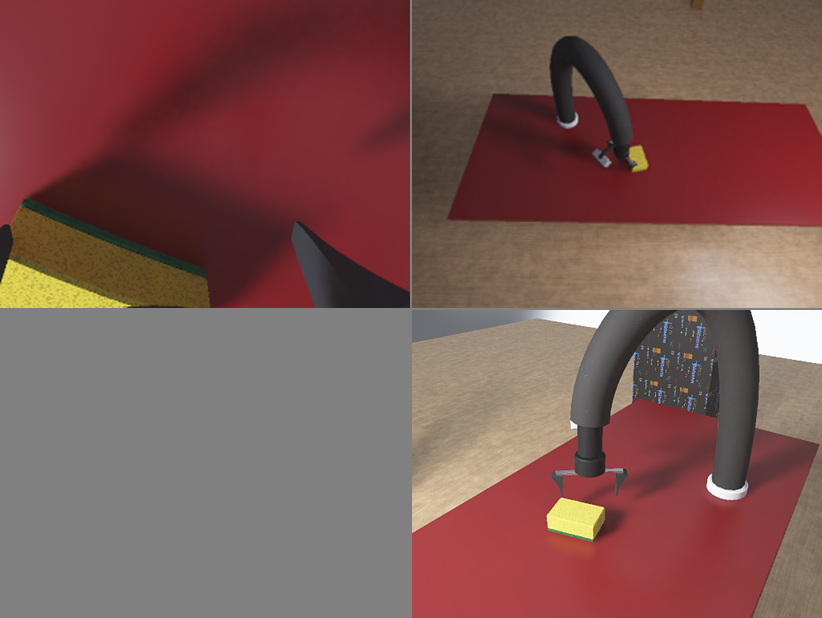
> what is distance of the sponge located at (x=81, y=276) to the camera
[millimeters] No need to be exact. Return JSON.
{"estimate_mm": 139}
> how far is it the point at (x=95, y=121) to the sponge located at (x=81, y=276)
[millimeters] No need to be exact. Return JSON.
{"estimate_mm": 62}
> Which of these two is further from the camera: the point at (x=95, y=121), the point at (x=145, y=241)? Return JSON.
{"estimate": "point at (x=145, y=241)"}
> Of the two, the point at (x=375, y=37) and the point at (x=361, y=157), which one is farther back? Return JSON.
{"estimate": "point at (x=361, y=157)"}
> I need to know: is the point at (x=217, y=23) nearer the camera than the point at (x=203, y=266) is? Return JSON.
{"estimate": true}
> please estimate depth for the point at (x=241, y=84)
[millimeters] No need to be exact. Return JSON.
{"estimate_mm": 146}
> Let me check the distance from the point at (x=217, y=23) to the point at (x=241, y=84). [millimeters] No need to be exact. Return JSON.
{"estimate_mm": 26}
